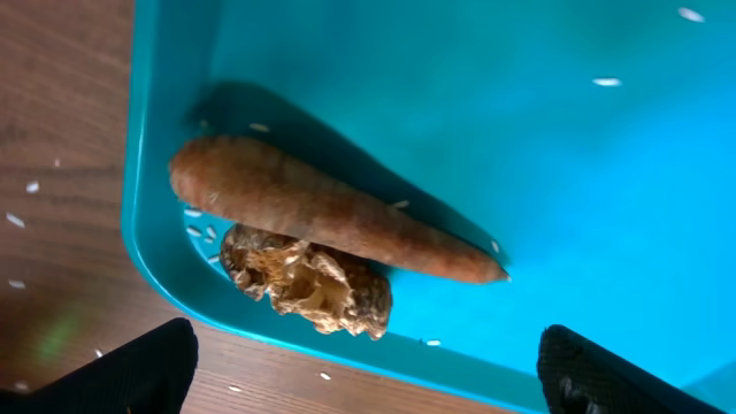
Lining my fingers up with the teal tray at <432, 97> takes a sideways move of 2.0 centimetres to the right.
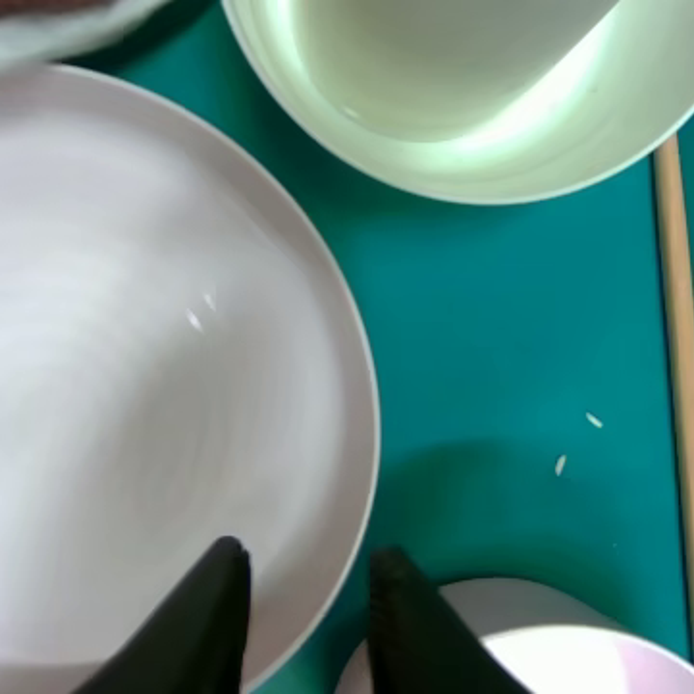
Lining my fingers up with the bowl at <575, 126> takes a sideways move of 7.1 centimetres to the right.
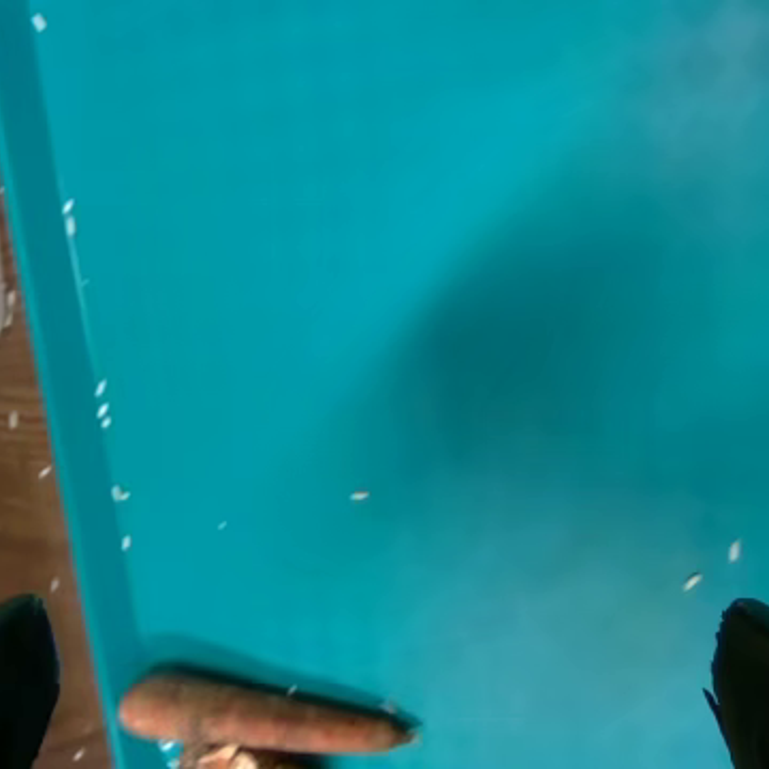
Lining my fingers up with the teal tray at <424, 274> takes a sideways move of 1.3 centimetres to the right.
